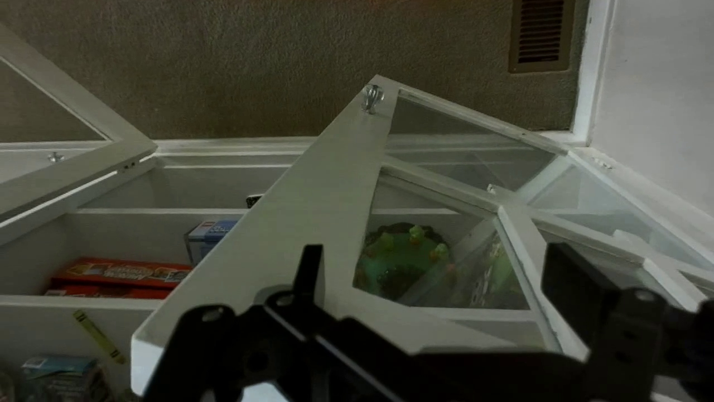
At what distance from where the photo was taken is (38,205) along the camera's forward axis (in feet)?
2.392

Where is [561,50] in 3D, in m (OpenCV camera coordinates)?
(0.472, -0.360, 0.960)

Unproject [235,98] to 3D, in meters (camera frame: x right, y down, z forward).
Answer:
(-0.331, -0.280, 1.089)

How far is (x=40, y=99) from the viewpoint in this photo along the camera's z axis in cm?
115.7

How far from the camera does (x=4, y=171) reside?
912mm

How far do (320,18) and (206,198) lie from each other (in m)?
0.544

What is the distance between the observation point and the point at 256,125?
1.110m

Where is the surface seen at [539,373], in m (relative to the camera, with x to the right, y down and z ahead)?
(0.039, 0.037, 0.089)

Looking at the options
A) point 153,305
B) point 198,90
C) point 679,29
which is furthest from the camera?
point 198,90

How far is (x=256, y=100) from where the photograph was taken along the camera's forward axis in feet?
3.555

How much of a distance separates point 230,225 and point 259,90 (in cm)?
48.4

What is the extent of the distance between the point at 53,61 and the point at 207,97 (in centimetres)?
43.4

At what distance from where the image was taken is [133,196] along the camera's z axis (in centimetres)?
99.3

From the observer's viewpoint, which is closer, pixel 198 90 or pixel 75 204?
pixel 75 204

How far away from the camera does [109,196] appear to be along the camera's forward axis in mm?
910

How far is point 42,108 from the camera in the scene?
3.829ft

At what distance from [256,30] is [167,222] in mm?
538

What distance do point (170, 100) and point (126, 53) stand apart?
156 millimetres

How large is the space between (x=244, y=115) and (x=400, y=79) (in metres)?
0.428

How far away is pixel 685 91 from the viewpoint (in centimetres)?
64.5

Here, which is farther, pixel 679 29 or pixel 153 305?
pixel 679 29

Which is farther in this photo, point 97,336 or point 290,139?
point 290,139

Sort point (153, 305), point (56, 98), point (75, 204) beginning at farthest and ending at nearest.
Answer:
point (56, 98), point (75, 204), point (153, 305)
